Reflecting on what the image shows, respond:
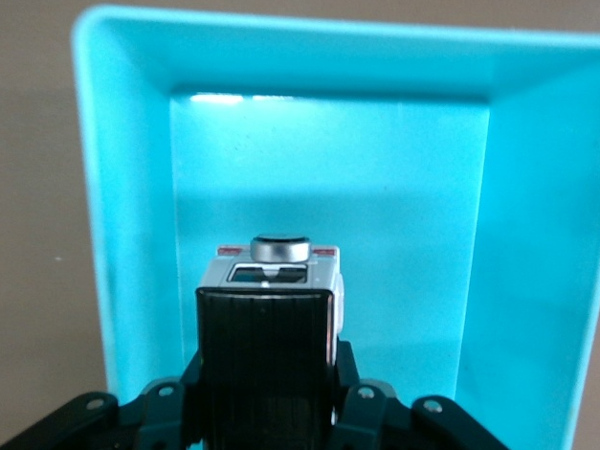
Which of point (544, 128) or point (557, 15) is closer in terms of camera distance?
point (544, 128)

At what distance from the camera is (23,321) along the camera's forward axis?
25.7 cm

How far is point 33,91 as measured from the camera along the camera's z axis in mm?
231

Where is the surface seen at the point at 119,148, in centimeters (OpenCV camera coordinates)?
(-8.2, -3.5, 16.8)

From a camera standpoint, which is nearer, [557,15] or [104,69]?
[104,69]

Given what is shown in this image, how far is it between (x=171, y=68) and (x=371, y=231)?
166 mm

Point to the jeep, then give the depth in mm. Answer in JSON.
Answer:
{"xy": [324, 283], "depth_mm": 117}

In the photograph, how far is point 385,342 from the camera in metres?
0.29

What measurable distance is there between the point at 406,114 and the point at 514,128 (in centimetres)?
6.9

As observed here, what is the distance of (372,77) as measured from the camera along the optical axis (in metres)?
0.22

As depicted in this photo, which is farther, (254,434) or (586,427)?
(586,427)

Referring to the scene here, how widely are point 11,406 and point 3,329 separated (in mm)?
60

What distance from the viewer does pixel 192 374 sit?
5.04 inches

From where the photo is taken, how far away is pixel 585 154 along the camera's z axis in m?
0.18

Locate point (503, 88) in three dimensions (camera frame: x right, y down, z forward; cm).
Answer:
(12.7, -8.5, 22.8)

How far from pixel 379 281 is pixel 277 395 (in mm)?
172

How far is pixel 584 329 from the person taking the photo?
0.19m

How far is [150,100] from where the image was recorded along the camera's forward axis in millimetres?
207
